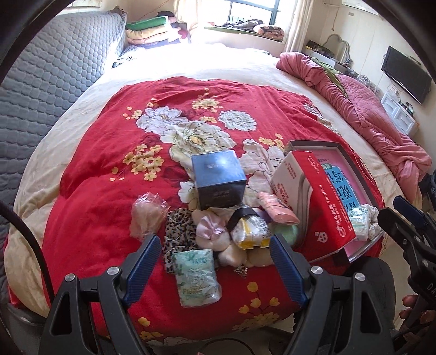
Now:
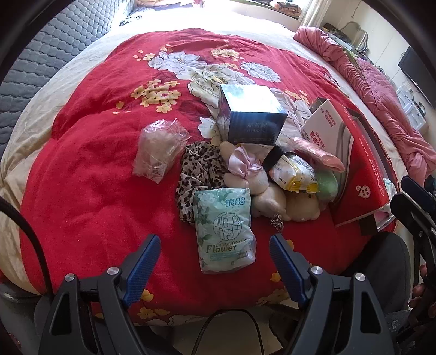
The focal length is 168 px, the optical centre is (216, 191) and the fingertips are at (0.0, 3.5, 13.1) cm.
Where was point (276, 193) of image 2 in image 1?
[235, 249]
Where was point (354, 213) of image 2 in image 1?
[317, 254]
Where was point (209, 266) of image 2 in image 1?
[186, 303]
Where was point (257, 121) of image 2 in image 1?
[221, 190]
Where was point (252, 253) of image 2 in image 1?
[216, 294]
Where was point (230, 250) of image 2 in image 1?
[198, 292]
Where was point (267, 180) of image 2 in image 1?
[229, 240]
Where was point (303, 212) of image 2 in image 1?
[263, 260]
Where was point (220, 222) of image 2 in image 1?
[189, 274]
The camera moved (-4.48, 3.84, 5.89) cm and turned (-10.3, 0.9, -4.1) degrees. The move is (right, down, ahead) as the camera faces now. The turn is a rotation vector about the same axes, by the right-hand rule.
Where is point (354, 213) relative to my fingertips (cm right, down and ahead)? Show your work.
In image 1: (317, 254)
Lens distortion: too large to triangulate
Depth by eye ≈ 16.8 cm
Right of the camera ≈ 18.6 cm
Down from the camera ≈ 3.1 cm
From the fingertips = (right, down, depth) - fingertips = (18.6, 3.1, 16.8) - (0.0, 3.5, 13.1) = (18.6, -0.4, 3.7) cm
Between the fingers? no
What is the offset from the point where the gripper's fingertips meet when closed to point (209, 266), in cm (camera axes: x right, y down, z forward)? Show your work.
In image 1: (186, 303)
Lens distortion: too large to triangulate
Depth by eye ≈ 14.2 cm
Right of the camera ≈ -0.6 cm
Down from the camera ≈ 6.9 cm
From the fingertips = (right, down, depth) - fingertips = (-0.6, 6.9, 14.2) - (0.0, 3.5, 13.1) = (-0.6, 3.4, 1.1) cm
Between the fingers? no
